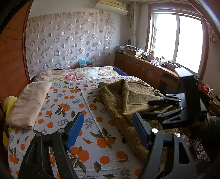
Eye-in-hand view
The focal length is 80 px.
- measured depth of the spot at pixel (98,87) (centimetres): 36.3
- the spot at pixel (53,93) distance from viewpoint (centimetres): 28.8
- the spot at pixel (102,138) z-depth (centimetres): 17.4
- shallower of the spot at pixel (103,42) and the spot at pixel (124,78): spot at pixel (124,78)
- viewer distance to the spot at pixel (97,28) (centimetres): 158.2
- range to the spot at pixel (56,45) (centimetres): 139.6
